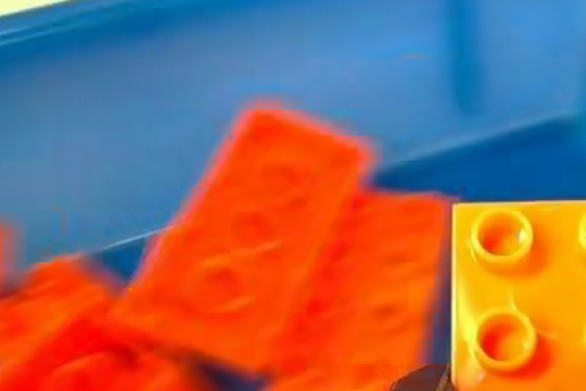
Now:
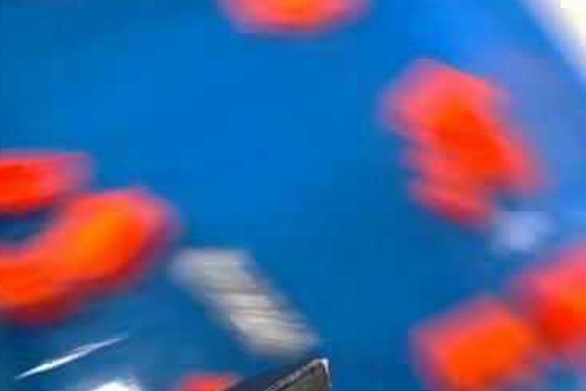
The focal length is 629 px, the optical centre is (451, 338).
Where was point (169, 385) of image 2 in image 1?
out of view
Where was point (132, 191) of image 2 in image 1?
out of view
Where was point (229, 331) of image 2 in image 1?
out of view
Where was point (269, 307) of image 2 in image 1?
out of view
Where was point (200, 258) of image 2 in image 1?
out of view
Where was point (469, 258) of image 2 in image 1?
out of view
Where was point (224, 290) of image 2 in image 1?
out of view
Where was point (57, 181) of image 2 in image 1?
out of view
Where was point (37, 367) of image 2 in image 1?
out of view
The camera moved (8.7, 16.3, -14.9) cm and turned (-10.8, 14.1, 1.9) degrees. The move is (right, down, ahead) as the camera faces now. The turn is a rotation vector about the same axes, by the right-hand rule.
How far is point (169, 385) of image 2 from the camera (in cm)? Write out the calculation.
Match in image 1: out of view, so can't triangulate
Depth: about 19.9 cm
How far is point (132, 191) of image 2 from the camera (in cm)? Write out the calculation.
Match in image 1: out of view, so can't triangulate
Depth: about 22.0 cm
